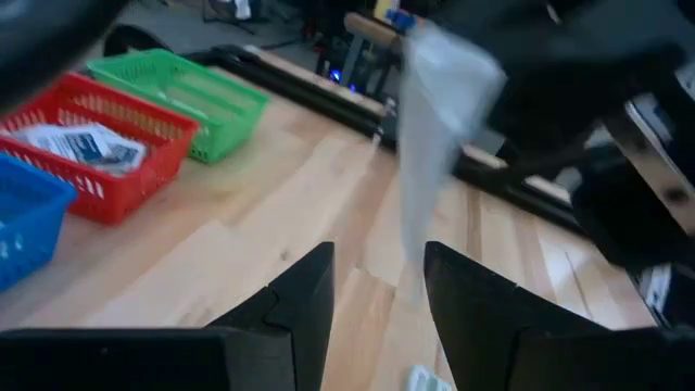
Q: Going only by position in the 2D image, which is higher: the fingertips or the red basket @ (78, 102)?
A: In the 2D image, the red basket @ (78, 102) appears higher than the fingertips.
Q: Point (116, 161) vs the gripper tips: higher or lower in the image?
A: In the image, point (116, 161) appears higher than the gripper tips.
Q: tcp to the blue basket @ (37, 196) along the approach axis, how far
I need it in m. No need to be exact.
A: Approximately 0.11 m.
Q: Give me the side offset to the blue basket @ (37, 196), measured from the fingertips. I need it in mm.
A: About 205 mm left, I think.
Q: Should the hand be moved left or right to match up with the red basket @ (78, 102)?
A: From what I can see, left.
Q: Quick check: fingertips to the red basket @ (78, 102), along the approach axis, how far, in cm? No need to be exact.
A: Approximately 24 cm.
